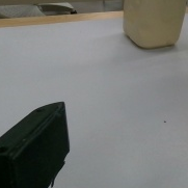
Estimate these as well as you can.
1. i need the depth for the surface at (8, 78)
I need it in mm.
302
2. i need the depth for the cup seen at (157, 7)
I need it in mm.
313
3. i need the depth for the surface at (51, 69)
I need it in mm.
318
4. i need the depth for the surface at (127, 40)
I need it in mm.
391
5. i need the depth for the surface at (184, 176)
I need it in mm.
182
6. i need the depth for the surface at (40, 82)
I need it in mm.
295
